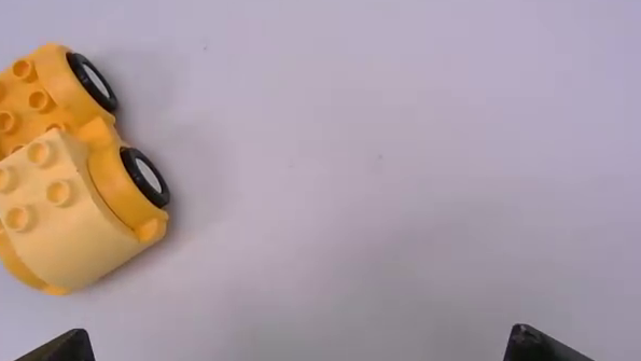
If I wanted my jaws lined up with the pale yellow block, how far would I slide sideways? Give it in m.
Answer: left: 0.079
Under 0.052 meters from my fingertips to the orange-yellow vehicle?
Answer: No
What's the approach distance from the fingertips to the pale yellow block? Give it in m. Number only.
Answer: 0.051
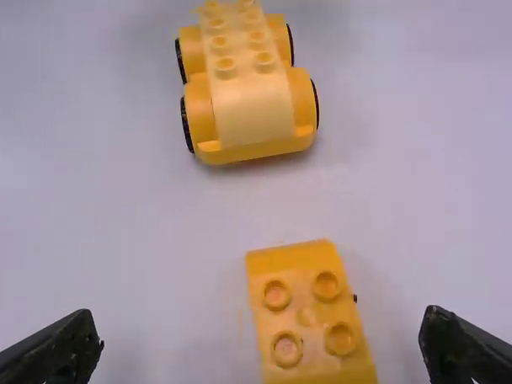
If I wanted my jaws lined up with the yellow block at (317, 361), how far would I slide sideways? Give it in m.
Answer: right: 0.016
